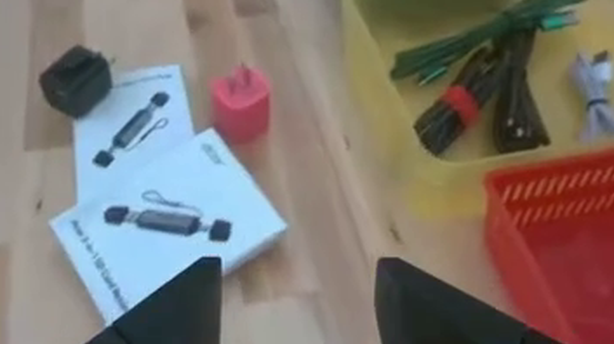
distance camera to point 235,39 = 47.0 centimeters
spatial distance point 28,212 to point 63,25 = 19.4 centimeters
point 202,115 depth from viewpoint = 41.7 centimeters
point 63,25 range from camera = 47.0 centimeters
